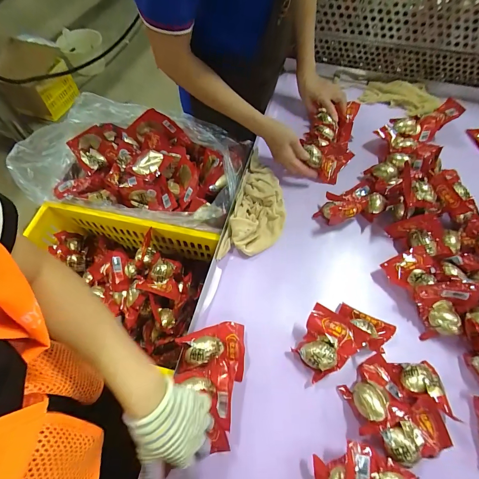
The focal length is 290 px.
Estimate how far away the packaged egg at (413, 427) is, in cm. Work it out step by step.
Endpoints: (385, 450), (441, 412)
Actual size: about 10.3 cm
Size in pixels = sqrt((441 - 385)^2 + (450 - 412)^2) = 68 px
Distance from the camera = focal length * actual size / size in pixels = 290 * 10.3 / 68 = 43.9 cm
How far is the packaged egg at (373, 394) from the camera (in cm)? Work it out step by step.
Endpoints: (362, 362), (395, 425)
Actual size: about 11.6 cm
Size in pixels = sqrt((395 - 362)^2 + (425 - 362)^2) = 71 px
Distance from the camera = focal length * actual size / size in pixels = 290 * 11.6 / 71 = 47.4 cm
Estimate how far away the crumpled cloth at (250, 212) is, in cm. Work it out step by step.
Endpoints: (256, 151), (217, 260)
Actual size: about 26.2 cm
Size in pixels = sqrt((256 - 217)^2 + (260 - 151)^2) = 116 px
Distance from the camera = focal length * actual size / size in pixels = 290 * 26.2 / 116 = 65.5 cm
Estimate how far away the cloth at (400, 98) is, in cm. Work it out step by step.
Endpoints: (365, 86), (439, 106)
Actual size: about 22.4 cm
Size in pixels = sqrt((439 - 365)^2 + (106 - 86)^2) = 77 px
Distance from the camera = focal length * actual size / size in pixels = 290 * 22.4 / 77 = 84.4 cm
